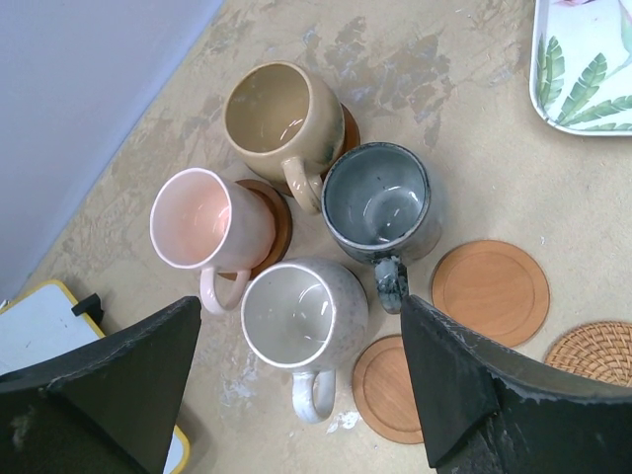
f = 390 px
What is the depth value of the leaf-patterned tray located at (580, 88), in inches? Somewhere near 12 in.
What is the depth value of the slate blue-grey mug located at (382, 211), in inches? Somewhere near 14 in.
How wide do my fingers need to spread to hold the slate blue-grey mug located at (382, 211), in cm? Best guess: 7 cm.
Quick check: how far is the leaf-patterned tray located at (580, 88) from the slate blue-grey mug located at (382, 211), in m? About 0.19 m.
